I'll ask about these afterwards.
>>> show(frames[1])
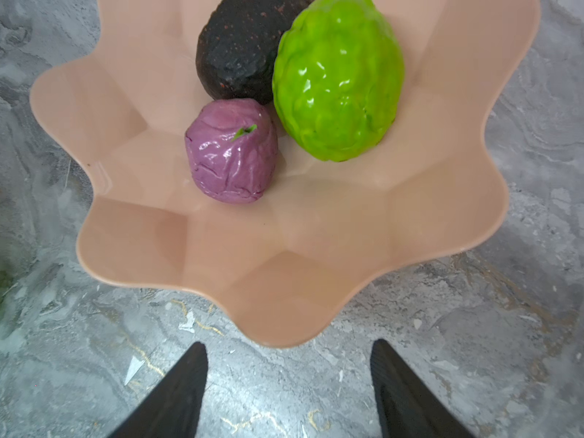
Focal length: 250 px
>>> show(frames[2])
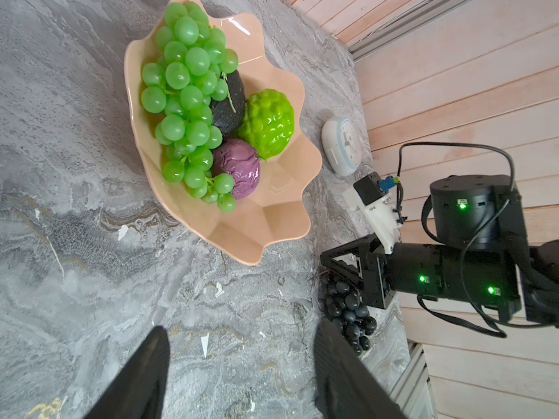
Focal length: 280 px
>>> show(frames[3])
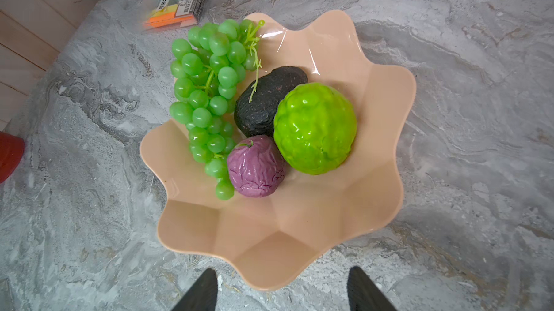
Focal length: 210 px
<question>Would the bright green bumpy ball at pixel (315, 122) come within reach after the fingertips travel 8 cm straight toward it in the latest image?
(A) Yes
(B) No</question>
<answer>(B) No</answer>
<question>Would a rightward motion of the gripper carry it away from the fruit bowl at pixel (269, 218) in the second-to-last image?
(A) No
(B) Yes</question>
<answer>(A) No</answer>
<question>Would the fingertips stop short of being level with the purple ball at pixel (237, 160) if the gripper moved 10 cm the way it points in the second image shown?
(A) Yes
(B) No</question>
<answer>(A) Yes</answer>
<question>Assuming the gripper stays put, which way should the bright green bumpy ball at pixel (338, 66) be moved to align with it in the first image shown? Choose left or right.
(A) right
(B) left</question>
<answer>(B) left</answer>
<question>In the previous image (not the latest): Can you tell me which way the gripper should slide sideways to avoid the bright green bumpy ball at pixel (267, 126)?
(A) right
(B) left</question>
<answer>(B) left</answer>
